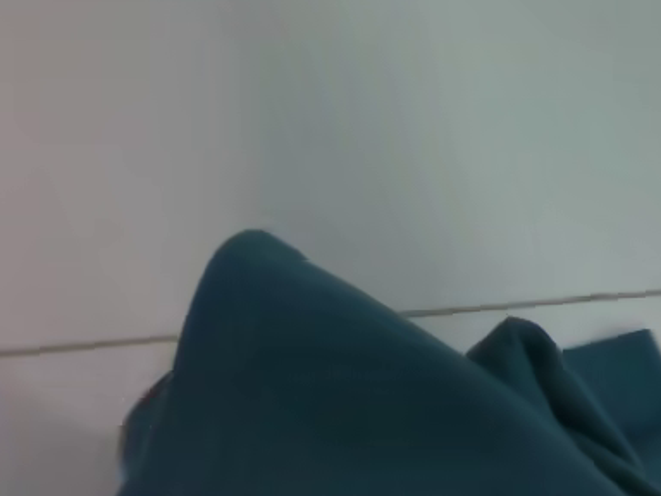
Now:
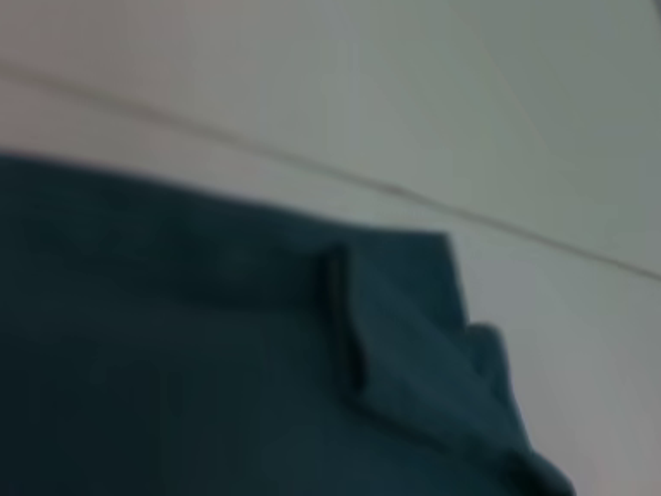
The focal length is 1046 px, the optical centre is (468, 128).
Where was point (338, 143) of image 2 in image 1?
[525, 273]
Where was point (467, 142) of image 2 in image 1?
[656, 215]
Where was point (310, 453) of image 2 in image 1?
out of view
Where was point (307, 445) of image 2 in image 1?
out of view
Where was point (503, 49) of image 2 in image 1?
out of view
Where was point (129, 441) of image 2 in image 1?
out of view
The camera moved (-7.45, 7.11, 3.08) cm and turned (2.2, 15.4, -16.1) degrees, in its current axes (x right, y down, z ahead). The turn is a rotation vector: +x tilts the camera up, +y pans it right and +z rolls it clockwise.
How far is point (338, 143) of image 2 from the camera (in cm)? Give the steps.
Same point in image 1: (525, 273)
Lens distortion: small
With the camera's turn undone = (525, 273) rotated by (-2.2, -15.4, 16.1) degrees = (193, 289)
Shift in y = 289 - 143 = 146 px
Pixels from centre = 289 - 128 = 161 px
Depth = (focal length * move down - pixels from centre * move ahead) / shift = (1046 * 7.11 - 161 * 3.08) / 146 = (7437.06 - 495.88) / 146 = 6941.18 / 146 = 47.5 cm
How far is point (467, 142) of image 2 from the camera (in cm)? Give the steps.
Same point in image 1: (656, 215)
Lens distortion: small
With the camera's turn undone = (656, 215) rotated by (-2.2, -15.4, 16.1) degrees = (339, 264)
Shift in x = 339 - 467 = -128 px
Pixels from centre = 339 - 468 = -129 px
Depth = (focal length * move right - pixels from centre * move ahead) / shift = (1046 * (-7.45) - (-129) * 3.08) / (-128) = (-7792.7 - (-397.32)) / (-128) = -7395.38 / (-128) = 57.8 cm
